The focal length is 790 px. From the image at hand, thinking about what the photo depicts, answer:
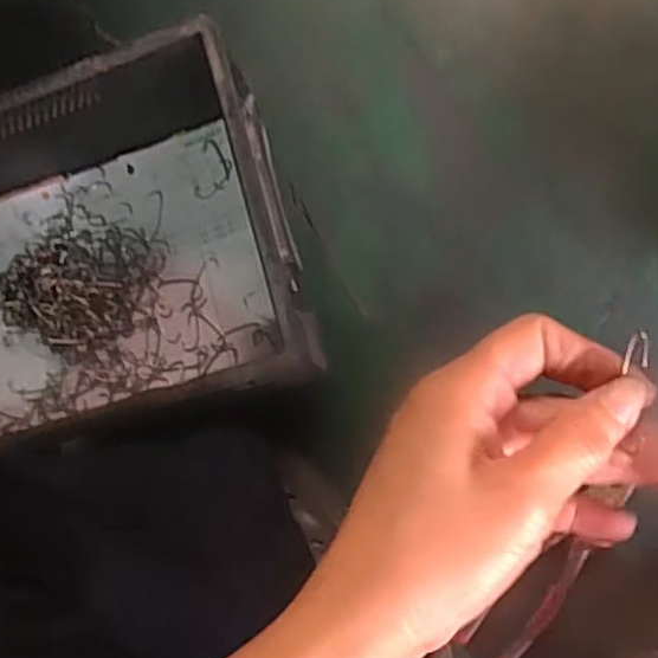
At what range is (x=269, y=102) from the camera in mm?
689

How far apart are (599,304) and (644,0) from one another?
0.809 ft

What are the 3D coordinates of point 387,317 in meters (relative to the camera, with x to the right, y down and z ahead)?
(0.047, -0.007, 0.640)

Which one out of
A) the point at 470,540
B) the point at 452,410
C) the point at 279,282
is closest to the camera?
the point at 470,540

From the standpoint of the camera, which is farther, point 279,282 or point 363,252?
point 363,252

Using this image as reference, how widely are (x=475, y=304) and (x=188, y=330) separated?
233 mm

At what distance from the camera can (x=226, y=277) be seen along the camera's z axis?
2.165 ft

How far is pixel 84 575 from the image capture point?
34.4cm

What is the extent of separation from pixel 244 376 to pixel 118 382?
174 mm

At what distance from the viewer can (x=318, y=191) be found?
2.190 ft

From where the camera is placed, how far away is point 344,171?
0.670m

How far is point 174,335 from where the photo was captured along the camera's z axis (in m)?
0.662

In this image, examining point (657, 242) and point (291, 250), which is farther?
point (657, 242)

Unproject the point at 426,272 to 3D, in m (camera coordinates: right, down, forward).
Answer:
(0.078, -0.042, 0.649)

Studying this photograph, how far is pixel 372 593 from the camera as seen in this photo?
0.206 meters

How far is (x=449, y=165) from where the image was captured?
666 mm

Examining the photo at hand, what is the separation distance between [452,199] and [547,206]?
7.4cm

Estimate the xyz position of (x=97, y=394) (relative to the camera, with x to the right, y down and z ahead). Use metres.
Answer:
(-0.193, 0.056, 0.662)

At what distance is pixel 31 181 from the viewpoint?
0.705m

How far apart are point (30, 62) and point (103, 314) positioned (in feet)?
1.108

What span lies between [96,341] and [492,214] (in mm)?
340

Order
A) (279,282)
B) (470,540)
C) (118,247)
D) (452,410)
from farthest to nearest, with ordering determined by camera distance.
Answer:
1. (118,247)
2. (279,282)
3. (452,410)
4. (470,540)

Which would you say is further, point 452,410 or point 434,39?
point 434,39
